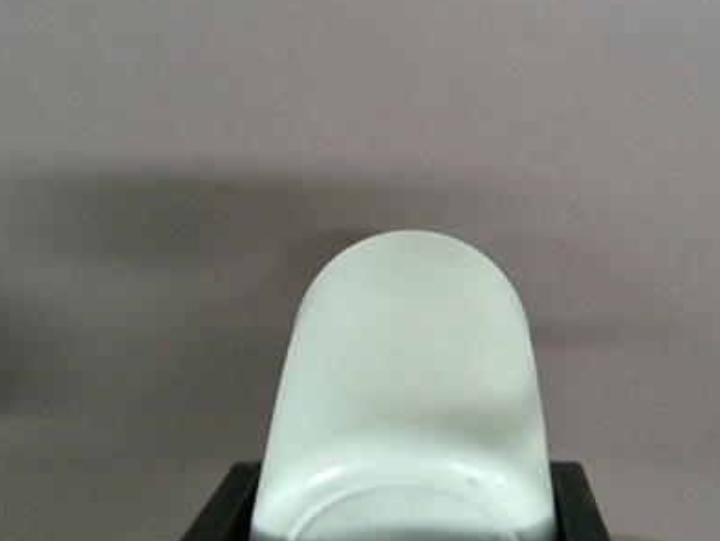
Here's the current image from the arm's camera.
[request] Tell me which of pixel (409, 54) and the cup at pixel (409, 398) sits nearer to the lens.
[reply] The cup at pixel (409, 398).
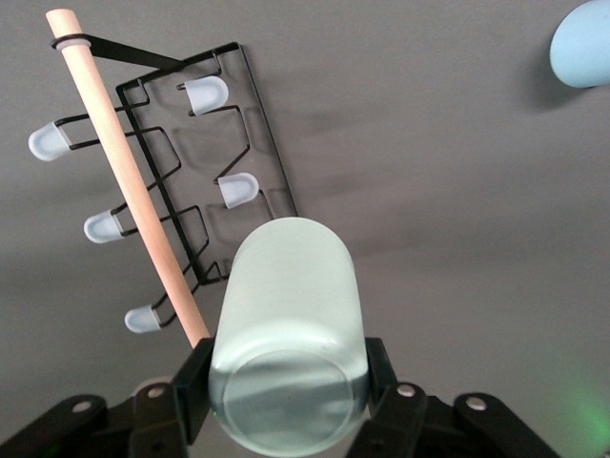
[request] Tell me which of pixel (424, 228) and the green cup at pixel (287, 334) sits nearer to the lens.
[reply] The green cup at pixel (287, 334).
